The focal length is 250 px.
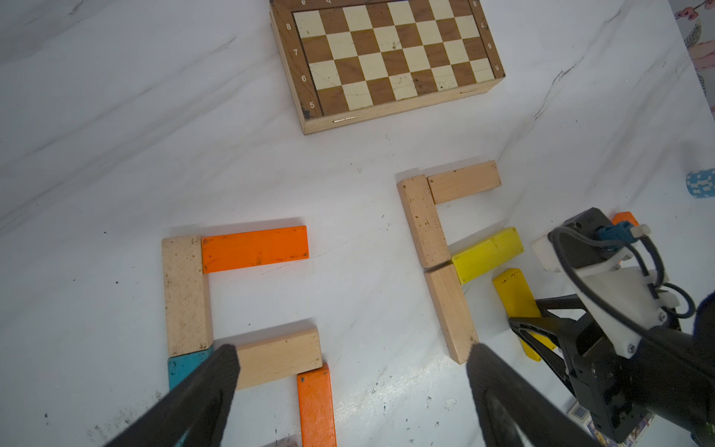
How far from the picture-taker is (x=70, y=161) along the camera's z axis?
0.214 m

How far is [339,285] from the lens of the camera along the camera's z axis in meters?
0.248

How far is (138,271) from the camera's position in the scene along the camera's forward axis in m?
0.214

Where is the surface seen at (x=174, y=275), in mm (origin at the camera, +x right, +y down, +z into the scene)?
(-148, 45, 206)

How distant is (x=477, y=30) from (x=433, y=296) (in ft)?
0.941

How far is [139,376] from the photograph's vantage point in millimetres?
205

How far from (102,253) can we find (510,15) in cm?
53.3

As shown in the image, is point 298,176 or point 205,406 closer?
point 205,406

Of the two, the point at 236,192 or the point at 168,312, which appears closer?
the point at 168,312

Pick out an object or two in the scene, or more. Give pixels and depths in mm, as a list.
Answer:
- pale bar (464, 181): 278 mm

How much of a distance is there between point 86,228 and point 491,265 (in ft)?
1.249

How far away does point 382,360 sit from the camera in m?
0.247

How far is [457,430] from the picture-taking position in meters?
0.255

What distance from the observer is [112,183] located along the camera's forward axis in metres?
0.218

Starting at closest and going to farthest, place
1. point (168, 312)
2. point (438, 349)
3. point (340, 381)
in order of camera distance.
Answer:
point (168, 312)
point (340, 381)
point (438, 349)

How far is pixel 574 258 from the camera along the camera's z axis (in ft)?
0.601

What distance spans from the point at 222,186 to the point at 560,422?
259mm

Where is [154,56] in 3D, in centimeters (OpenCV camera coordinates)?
(-19.1, -14.4, 23.9)
